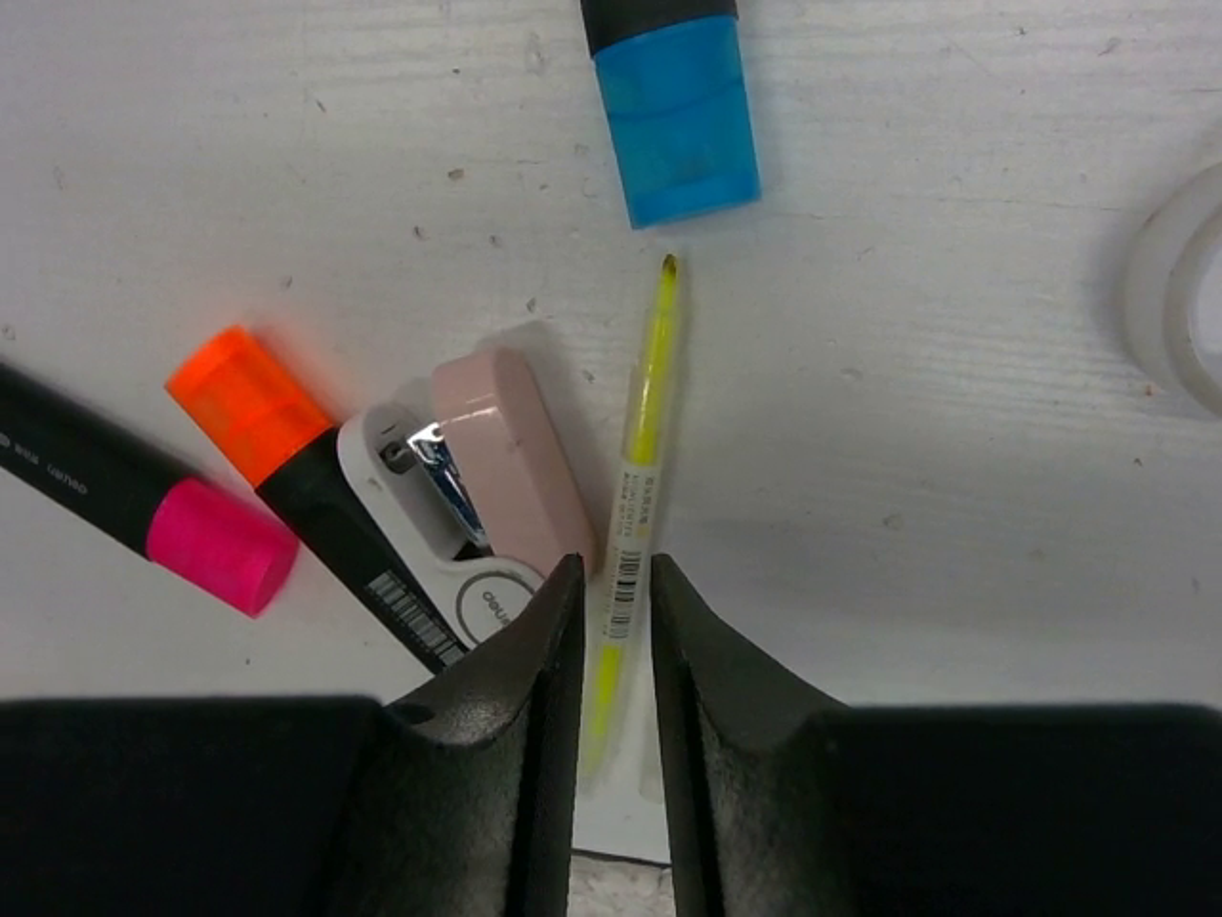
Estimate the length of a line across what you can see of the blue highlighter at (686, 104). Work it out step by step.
True size ≈ 2.6 cm
Endpoints: (607, 115), (745, 97)
Apparent size = √((745 - 607)² + (115 - 97)²) = 139 px
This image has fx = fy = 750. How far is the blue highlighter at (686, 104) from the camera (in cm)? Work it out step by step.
Distance from the camera = focal length · true size / apparent size = 750 · 2.6 / 139 = 14.0 cm
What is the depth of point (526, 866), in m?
0.062
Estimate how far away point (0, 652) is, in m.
0.241
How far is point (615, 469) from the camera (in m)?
0.178
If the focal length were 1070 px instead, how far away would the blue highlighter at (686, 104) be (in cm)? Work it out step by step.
Distance from the camera = focal length · true size / apparent size = 1070 · 2.6 / 139 = 20.0 cm
